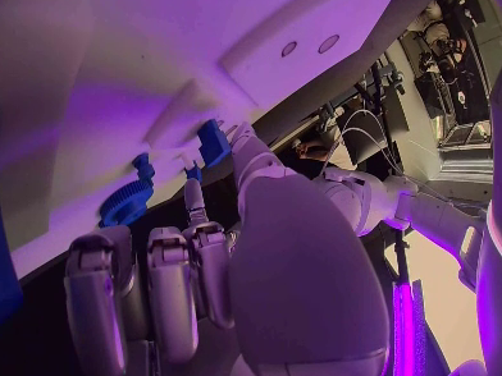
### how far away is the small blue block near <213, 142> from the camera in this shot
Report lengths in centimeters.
13.3 centimeters

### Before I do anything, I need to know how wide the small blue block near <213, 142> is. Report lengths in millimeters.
24 millimeters

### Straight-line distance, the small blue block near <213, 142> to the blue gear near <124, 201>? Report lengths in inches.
3.8 inches

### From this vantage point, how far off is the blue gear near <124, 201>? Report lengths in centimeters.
14.3 centimeters

